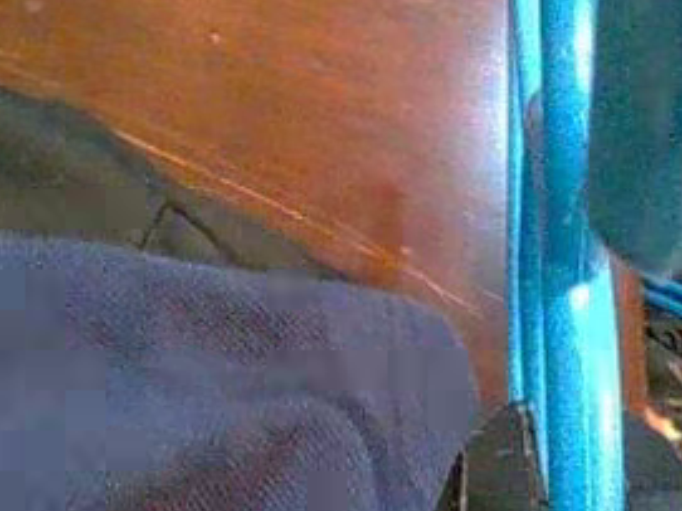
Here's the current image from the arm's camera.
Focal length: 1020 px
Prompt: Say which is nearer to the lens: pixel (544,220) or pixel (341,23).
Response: Pixel (544,220)

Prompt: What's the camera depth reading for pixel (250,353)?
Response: 7.5 inches

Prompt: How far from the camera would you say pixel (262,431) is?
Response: 6.8 inches

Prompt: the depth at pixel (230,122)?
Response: 11.1 inches

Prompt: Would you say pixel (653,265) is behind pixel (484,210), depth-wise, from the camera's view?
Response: No

